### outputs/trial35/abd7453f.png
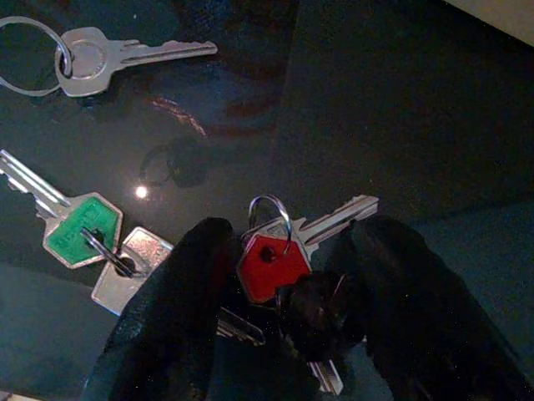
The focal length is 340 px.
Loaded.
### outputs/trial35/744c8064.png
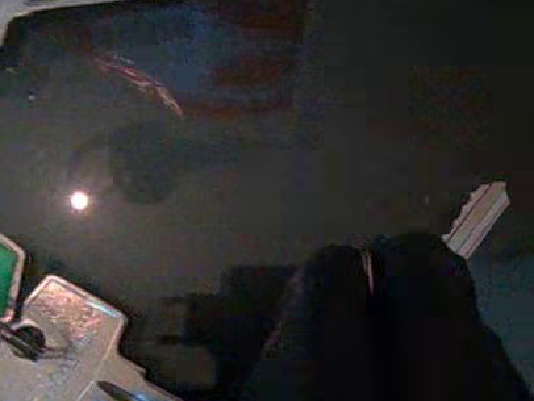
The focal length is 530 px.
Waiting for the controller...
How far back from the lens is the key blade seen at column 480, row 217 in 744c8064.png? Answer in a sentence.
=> That's 11.8 centimeters.
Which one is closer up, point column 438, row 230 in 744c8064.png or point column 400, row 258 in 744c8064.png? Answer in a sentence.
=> That's point column 400, row 258 in 744c8064.png.
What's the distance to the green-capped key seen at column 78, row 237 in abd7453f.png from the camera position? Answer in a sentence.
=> Its depth is about 10.7 centimeters.
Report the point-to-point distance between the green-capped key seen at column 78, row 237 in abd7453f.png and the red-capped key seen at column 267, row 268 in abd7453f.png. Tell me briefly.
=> Around 6.1 centimeters, point to point.
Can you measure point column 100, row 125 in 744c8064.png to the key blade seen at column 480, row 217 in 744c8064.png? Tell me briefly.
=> Just about 8.9 centimeters.
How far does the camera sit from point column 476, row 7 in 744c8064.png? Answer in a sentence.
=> The camera is 12.8 centimeters from point column 476, row 7 in 744c8064.png.
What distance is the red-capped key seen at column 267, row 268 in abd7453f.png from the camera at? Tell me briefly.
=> Depth: 10.1 centimeters.
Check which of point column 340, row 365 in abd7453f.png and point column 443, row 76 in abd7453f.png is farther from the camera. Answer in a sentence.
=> Point column 443, row 76 in abd7453f.png is farther.
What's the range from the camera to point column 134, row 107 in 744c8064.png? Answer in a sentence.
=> The camera is 12.4 centimeters from point column 134, row 107 in 744c8064.png.
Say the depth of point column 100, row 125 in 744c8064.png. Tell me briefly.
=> Approximately 12.3 centimeters.
